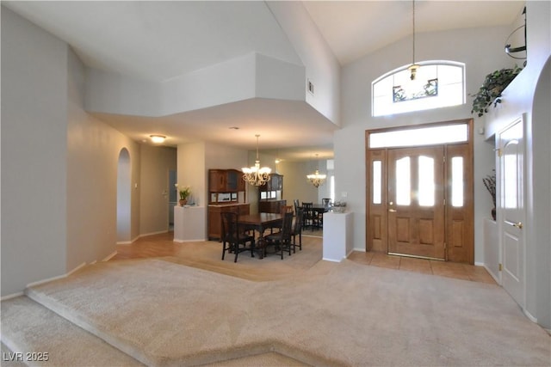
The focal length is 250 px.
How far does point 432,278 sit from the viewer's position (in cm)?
348

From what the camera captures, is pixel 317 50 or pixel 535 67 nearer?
pixel 535 67

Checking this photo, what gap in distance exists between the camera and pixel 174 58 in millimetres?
3604

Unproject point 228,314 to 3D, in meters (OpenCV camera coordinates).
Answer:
(-0.48, 1.34, 2.52)

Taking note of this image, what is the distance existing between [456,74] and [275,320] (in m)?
4.86

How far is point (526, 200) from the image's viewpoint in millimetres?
2420

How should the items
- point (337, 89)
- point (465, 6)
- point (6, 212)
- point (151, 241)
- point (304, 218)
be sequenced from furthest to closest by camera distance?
point (304, 218) → point (151, 241) → point (337, 89) → point (465, 6) → point (6, 212)

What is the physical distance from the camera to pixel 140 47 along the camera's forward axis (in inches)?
135

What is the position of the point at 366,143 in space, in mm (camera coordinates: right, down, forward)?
(1785, -795, 4840)

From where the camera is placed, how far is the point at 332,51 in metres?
4.66

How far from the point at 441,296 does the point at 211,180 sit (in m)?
5.64

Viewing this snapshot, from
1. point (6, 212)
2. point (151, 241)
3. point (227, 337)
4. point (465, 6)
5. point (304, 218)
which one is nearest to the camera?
point (227, 337)

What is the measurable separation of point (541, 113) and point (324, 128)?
3.19 m

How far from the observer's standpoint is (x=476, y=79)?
4.05m

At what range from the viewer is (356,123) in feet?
16.3

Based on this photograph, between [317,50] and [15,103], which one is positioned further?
[317,50]

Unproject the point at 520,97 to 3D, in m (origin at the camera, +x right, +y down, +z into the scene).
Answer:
(2.58, -0.91, 2.59)

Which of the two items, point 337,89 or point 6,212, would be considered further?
point 337,89

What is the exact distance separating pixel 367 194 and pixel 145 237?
20.7 feet

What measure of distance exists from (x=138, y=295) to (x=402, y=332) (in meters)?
2.90

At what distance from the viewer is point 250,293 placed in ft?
9.88

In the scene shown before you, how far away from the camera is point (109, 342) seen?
223cm

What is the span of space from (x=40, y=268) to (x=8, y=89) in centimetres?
229
